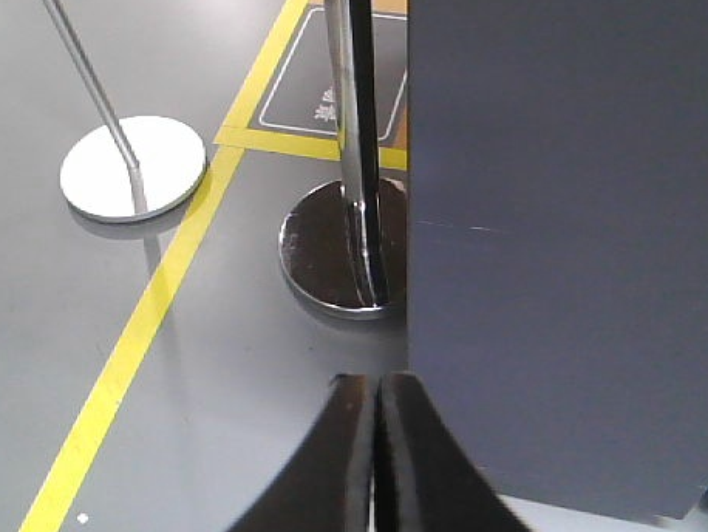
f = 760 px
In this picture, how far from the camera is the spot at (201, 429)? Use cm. 117.5 cm.
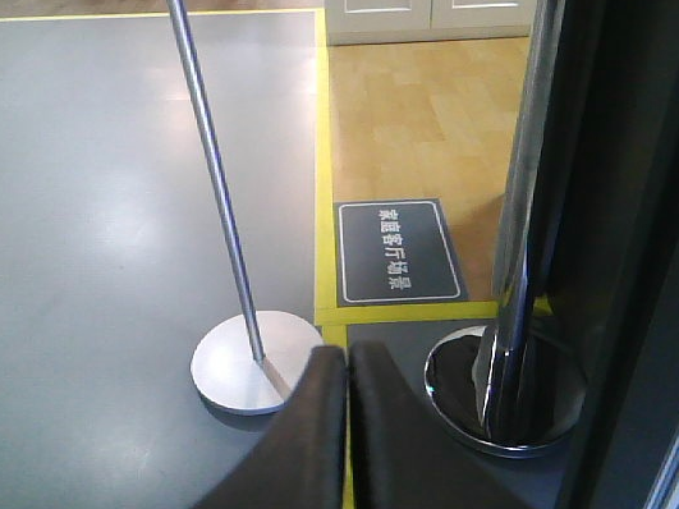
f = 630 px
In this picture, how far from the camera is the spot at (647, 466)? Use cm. 40.9 cm.
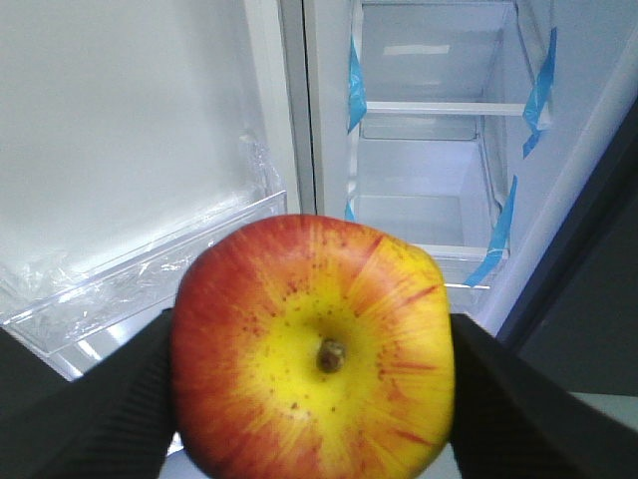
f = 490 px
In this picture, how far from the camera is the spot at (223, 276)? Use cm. 9.7 cm.
